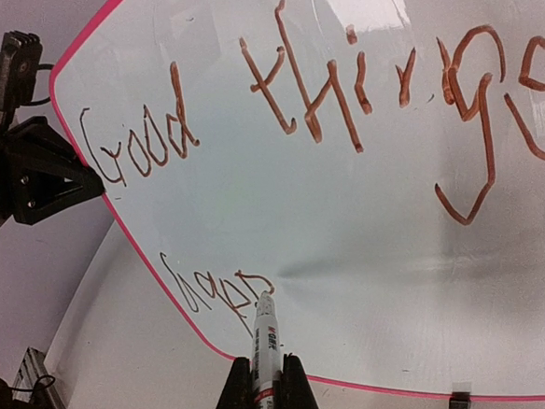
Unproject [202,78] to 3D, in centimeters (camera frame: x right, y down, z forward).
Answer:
(-2.9, -5.2, 12.5)

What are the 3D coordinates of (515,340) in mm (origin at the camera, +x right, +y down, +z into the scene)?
(126, 70, 124)

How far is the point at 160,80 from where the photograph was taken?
0.135 m

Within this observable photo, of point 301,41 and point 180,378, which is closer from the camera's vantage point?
point 301,41

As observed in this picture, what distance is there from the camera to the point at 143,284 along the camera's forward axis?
450 millimetres

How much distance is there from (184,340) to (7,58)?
33.3cm

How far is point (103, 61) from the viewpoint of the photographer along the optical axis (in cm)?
14.4

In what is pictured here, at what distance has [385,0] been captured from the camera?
8.1 centimetres

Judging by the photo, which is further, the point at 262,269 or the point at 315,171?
the point at 262,269

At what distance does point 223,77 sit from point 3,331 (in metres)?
0.694

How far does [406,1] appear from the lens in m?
0.078

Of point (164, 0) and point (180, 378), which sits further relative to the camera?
point (180, 378)

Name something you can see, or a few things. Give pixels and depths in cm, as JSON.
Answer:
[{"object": "white marker", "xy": [264, 331], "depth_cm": 11.2}]

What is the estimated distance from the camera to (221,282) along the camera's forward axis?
0.206 m

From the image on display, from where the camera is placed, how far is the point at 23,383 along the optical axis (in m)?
0.449

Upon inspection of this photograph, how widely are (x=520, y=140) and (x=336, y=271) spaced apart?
0.333ft

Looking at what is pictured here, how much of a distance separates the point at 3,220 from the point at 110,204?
0.099 m

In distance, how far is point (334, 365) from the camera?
204 millimetres
